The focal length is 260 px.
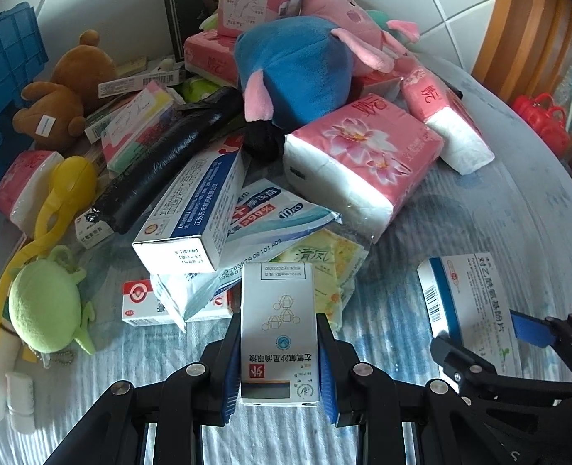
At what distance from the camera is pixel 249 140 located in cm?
17.8

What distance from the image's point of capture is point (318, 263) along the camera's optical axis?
14.9cm

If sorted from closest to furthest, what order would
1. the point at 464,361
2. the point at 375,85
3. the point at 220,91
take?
the point at 464,361 < the point at 220,91 < the point at 375,85

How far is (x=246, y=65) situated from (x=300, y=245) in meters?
0.143

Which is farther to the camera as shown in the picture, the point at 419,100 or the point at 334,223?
the point at 419,100

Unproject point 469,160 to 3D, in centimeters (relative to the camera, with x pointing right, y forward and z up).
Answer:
(19.4, 21.4, 8.1)

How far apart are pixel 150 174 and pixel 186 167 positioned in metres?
0.027

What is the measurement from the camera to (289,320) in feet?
0.317

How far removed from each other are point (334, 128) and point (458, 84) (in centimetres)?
52.6

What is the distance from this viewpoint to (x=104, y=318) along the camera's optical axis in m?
0.143

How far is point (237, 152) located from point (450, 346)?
0.187 m

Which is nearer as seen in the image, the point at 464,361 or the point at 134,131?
the point at 464,361

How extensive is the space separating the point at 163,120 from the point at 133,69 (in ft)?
1.302

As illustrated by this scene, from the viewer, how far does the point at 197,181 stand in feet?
0.484

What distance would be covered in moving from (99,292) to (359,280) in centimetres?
19.2

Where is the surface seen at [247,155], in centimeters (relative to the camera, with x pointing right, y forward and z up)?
(-3.0, 19.7, 6.2)

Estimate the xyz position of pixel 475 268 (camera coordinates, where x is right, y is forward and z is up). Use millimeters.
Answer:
(143, 152, -24)

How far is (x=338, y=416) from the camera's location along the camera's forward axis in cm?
6.0

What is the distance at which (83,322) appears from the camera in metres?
0.135

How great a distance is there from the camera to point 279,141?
19.7cm

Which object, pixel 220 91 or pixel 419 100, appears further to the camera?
pixel 419 100

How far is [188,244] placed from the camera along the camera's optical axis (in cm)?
10.7

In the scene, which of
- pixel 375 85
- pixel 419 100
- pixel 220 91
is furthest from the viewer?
pixel 375 85
